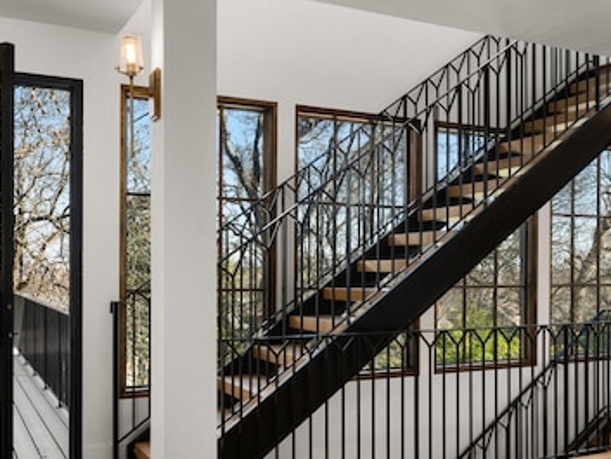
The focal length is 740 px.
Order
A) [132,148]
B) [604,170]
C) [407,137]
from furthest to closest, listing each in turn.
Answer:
[604,170]
[407,137]
[132,148]

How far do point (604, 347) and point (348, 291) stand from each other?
13.2 feet

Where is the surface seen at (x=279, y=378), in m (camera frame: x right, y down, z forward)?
(-0.14, 0.81, 4.00)

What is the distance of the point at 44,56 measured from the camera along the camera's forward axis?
4.56m

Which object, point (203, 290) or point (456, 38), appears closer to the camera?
point (203, 290)

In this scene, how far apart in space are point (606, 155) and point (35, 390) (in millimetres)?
5777

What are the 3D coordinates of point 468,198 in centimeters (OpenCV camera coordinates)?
(121, -23, 541)

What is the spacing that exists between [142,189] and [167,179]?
1.66 metres

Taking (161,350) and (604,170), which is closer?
(161,350)

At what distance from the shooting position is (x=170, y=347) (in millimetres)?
3368

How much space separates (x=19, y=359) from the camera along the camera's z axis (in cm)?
768

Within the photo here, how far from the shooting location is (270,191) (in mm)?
5368

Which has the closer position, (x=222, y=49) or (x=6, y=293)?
(x=6, y=293)

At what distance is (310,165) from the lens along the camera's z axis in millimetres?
5291

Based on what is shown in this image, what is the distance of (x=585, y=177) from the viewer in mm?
6995

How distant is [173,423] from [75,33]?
2542mm

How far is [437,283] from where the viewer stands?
4.40 metres

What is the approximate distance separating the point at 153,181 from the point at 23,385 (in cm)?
419

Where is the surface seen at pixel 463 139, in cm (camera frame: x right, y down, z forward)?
(133, -76, 619)

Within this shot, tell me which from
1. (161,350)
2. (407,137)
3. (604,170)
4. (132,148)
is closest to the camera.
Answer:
(161,350)

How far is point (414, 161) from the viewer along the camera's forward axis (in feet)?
19.3

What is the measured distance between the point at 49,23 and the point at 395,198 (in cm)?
273

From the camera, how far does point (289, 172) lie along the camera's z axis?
17.8ft
